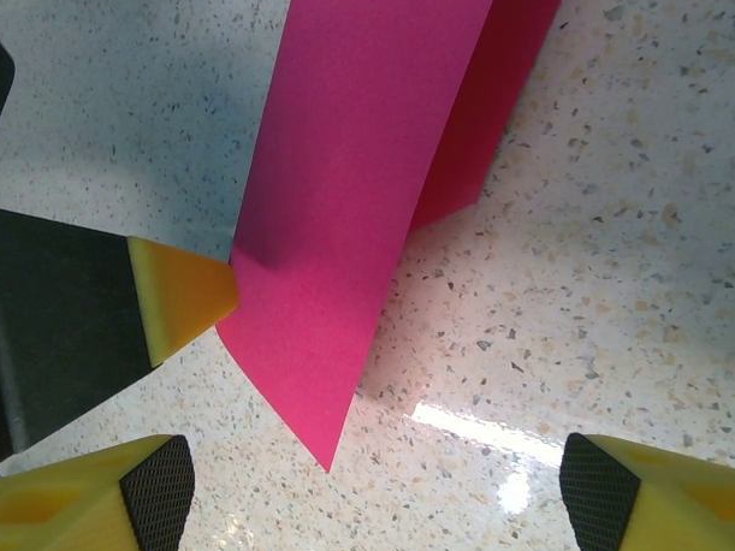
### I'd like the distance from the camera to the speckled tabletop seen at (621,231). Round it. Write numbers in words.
Twelve centimetres

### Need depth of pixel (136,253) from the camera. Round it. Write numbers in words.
Twelve centimetres

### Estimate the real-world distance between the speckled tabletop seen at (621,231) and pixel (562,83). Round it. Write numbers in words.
Four centimetres

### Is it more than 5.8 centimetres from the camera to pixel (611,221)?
Yes

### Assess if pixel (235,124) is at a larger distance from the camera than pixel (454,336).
Yes

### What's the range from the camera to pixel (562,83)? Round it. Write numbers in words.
Thirteen centimetres

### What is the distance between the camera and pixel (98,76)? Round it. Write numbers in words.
Twenty-seven centimetres

